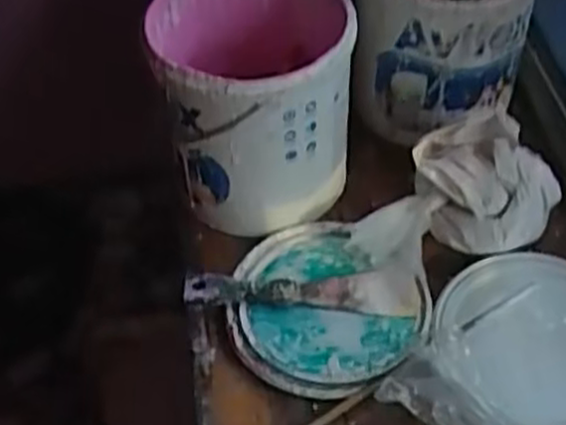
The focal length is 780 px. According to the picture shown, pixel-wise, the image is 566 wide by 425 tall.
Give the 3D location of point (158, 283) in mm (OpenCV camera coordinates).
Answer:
(-258, 147, 1634)

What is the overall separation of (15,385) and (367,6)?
1.09 m

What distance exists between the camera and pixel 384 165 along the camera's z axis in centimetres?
86.2

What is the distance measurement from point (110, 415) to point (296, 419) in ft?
2.84

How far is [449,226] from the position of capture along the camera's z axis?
759mm

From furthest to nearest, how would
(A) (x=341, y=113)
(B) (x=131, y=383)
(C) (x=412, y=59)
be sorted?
1. (B) (x=131, y=383)
2. (C) (x=412, y=59)
3. (A) (x=341, y=113)

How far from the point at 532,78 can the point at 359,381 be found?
1.366 ft

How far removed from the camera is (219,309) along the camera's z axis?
692 mm

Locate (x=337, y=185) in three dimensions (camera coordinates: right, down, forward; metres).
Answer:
(0.055, -0.027, 0.781)

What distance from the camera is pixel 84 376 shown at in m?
1.47

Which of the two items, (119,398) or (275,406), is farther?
(119,398)

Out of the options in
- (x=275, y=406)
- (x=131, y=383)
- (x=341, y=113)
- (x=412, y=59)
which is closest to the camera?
(x=275, y=406)

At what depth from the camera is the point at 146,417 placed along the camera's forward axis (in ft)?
4.51

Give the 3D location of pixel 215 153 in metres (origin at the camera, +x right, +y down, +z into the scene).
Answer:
(-0.059, -0.051, 0.681)

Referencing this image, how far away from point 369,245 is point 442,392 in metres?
0.18

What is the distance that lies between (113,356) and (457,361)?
99.8cm

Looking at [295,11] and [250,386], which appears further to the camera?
[295,11]

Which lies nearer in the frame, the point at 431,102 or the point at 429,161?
the point at 429,161

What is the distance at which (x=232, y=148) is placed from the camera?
2.227 feet

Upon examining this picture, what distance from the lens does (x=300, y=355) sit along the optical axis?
66.1 centimetres

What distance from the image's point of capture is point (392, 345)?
0.66m

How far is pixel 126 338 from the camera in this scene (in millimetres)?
1451

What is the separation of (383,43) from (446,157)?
14.0 cm
